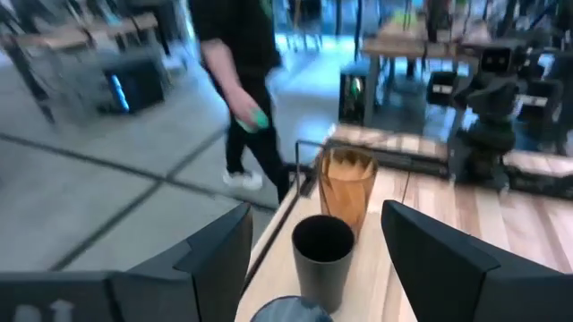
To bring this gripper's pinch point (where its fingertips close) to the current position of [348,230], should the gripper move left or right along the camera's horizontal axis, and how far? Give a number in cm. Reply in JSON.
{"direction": "right", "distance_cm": 6.6}

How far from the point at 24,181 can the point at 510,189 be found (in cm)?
304.1

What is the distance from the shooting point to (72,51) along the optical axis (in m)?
2.821

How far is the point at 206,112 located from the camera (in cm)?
308.8

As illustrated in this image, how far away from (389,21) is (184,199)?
1.923 meters

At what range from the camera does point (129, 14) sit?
300.3 cm

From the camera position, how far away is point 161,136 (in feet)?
8.903

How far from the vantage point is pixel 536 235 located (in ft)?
1.801

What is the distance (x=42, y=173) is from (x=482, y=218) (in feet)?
9.738

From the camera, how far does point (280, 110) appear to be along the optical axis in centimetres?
281.9

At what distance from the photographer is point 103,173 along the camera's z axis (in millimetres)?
2275

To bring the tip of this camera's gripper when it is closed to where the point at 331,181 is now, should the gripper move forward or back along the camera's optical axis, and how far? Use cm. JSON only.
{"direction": "forward", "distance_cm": 30.8}

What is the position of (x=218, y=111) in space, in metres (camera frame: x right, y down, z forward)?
(-0.765, -0.560, 3.101)

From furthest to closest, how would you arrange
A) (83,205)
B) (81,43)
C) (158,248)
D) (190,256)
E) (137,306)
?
(81,43), (83,205), (158,248), (190,256), (137,306)

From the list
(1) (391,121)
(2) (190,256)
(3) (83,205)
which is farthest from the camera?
(1) (391,121)

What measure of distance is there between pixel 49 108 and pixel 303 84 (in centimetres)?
277.0

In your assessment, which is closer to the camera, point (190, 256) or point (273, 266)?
point (190, 256)

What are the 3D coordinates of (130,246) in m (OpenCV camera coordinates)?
(-0.923, 0.480, 1.668)

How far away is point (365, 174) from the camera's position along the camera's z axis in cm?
44.7

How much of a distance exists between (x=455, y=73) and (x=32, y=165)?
3.124 metres

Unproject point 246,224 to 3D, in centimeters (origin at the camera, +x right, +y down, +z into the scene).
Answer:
(-1.4, 2.0, 9.3)

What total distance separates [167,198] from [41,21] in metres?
2.206

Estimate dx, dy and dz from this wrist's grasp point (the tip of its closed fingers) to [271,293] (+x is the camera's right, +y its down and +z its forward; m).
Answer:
(-0.037, 0.178, 0.328)

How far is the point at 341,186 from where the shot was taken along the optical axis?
415 mm

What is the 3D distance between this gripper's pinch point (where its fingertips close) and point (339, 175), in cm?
35.9

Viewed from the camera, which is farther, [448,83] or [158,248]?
[158,248]

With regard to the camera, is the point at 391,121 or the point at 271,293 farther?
the point at 391,121
